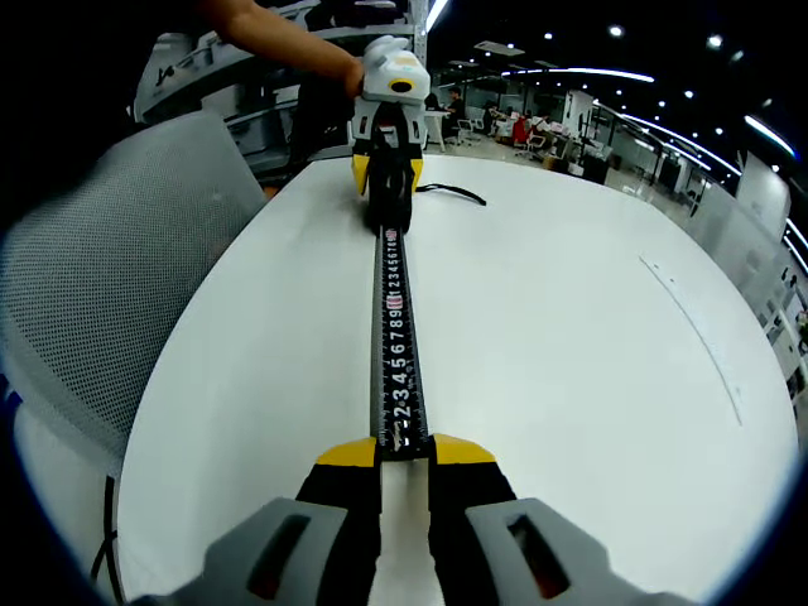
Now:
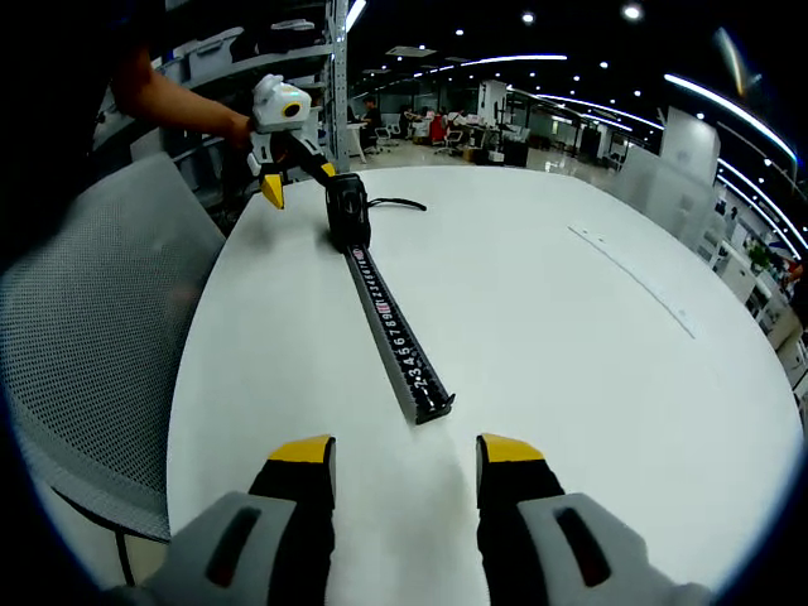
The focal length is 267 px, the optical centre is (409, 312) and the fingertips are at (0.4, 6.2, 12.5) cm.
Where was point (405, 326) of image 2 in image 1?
[411, 330]
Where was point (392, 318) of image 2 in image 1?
[400, 317]
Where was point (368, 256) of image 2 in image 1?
[400, 240]
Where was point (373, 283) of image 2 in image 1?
[394, 270]
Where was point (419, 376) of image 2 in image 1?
[404, 399]
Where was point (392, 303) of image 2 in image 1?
[406, 297]
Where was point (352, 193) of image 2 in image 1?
[395, 168]
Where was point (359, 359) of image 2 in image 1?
[349, 357]
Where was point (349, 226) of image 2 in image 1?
[385, 203]
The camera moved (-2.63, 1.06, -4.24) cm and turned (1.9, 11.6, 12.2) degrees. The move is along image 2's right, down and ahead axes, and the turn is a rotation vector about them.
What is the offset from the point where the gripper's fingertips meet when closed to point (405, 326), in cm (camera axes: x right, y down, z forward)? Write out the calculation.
Match in image 1: (411, 330)
Lens distortion: small
With the camera's turn undone = (411, 330) rotated by (-1.9, -11.6, -12.2) degrees = (361, 344)
Parallax in x = 361 - 405 = -44 px
Pixels from centre = 361 - 409 = -48 px
Depth = (focal length * move right - pixels from centre * move ahead) / parallax = (267 * (-2.63) - (-48) * (-4.24)) / (-44) = (-702.21 - 203.52) / (-44) = -905.73 / (-44) = 20.6 cm
Right of the camera = (x - centre x) * depth / focal length = (405 - 409) * 20.6 / 267 = -0.3 cm
Down from the camera = (y - centre y) * depth / focal length = (326 - 312) * 20.6 / 267 = 1.1 cm
From the fingertips = (right, down, depth) - fingertips = (-0.3, 1.1, 20.6) - (0.4, 6.2, 12.5) = (-0.7, -5.1, 8.1) cm
Would closing now pinch that exact spot? no
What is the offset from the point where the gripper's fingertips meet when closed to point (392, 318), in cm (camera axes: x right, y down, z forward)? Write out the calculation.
Match in image 1: (400, 317)
Lens distortion: small
With the camera's turn undone = (400, 317) rotated by (-1.9, -11.6, -12.2) degrees = (347, 334)
Parallax in x = 347 - 392 = -45 px
Pixels from centre = 347 - 409 = -62 px
Depth = (focal length * move right - pixels from centre * move ahead) / parallax = (267 * (-2.63) - (-62) * (-4.24)) / (-45) = (-702.21 - 262.88) / (-45) = -965.09 / (-45) = 21.4 cm
Right of the camera = (x - centre x) * depth / focal length = (392 - 409) * 21.4 / 267 = -1.4 cm
Down from the camera = (y - centre y) * depth / focal length = (318 - 312) * 21.4 / 267 = 0.5 cm
From the fingertips = (right, down, depth) - fingertips = (-1.4, 0.5, 21.4) - (0.4, 6.2, 12.5) = (-1.8, -5.7, 8.9) cm
Would closing now pinch that exact spot? no
